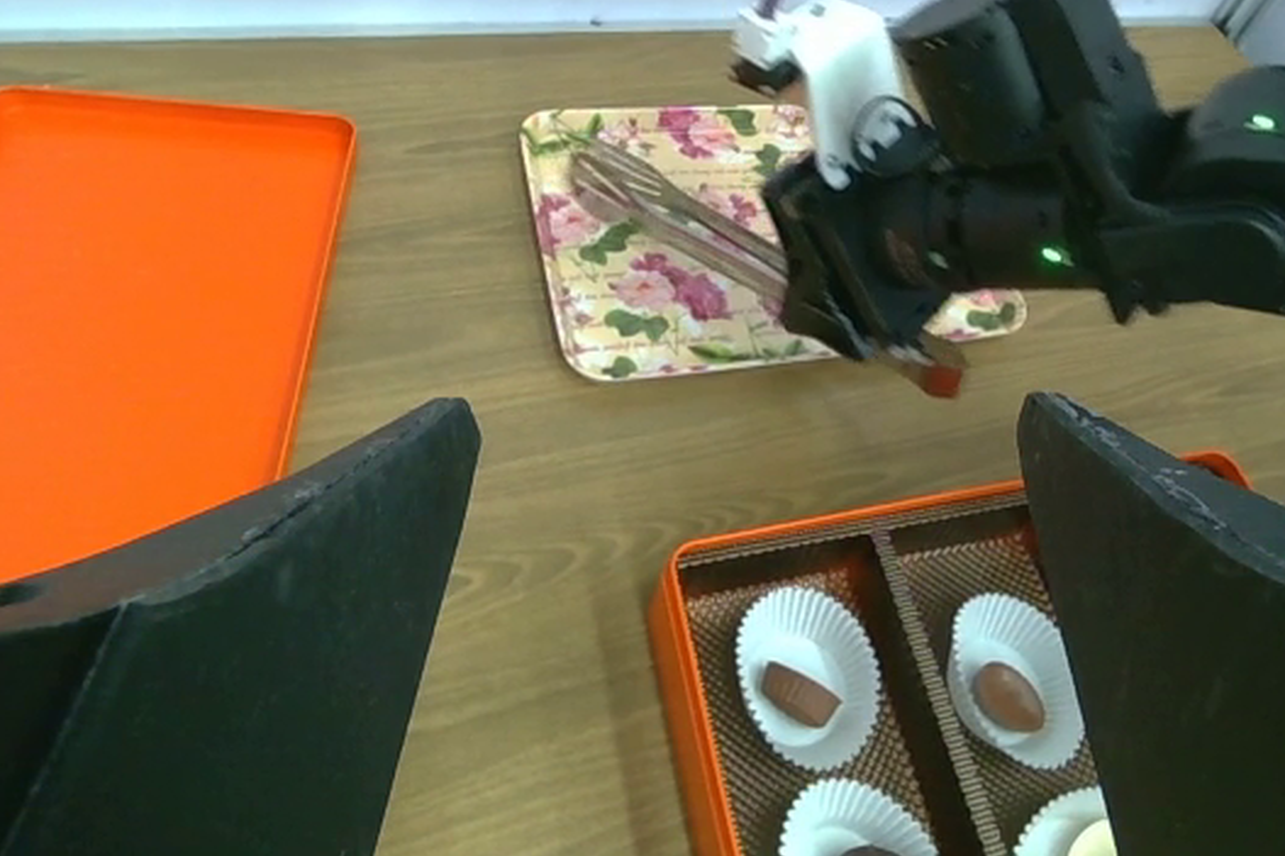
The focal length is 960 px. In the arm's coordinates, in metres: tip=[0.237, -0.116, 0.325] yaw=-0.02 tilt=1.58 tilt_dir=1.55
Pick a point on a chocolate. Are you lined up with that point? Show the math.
Chocolate: pixel (803, 696)
Where the gripper would land, going straight down: (590, 836)
Error right in the image ≈ 0.088 m
Error up in the image ≈ 0.056 m
Image right, in the arm's axes = (cos(yaw), sin(yaw)) = (cos(-0.02), sin(-0.02)) = (1.000, -0.020)
Image up, in the arm's axes = (-sin(yaw), cos(yaw)) = (0.020, 1.000)
Move = error right × image right + error up × image up = 0.088 × (1.000, -0.020) + 0.056 × (0.020, 1.000) = (0.089, 0.054) m
Target = tip + move = (0.237, -0.116) + (0.089, 0.054) = (0.326, -0.062) m
Distance to move = √(0.089² + 0.054²) = 0.104 m
Lined up (within 0.02 m)? 0.104 ≥ 0.02, so no
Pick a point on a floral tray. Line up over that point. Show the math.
Floral tray: pixel (605, 301)
Where the gripper would land, going straight down: (590, 836)
Error right in the image ≈ -0.020 m
Error up in the image ≈ 0.277 m
Image right, in the arm's axes = (cos(yaw), sin(yaw)) = (cos(-0.02), sin(-0.02)) = (1.000, -0.020)
Image up, in the arm's axes = (-sin(yaw), cos(yaw)) = (0.020, 1.000)
Move = error right × image right + error up × image up = -0.020 × (1.000, -0.020) + 0.277 × (0.020, 1.000) = (-0.014, 0.277) m
Target = tip + move = (0.237, -0.116) + (-0.014, 0.277) = (0.223, 0.161) m
Distance to move = √((-0.014)² + 0.277²) = 0.277 m
Already lined up (within 0.02 m)? 0.277 ≥ 0.02, so no
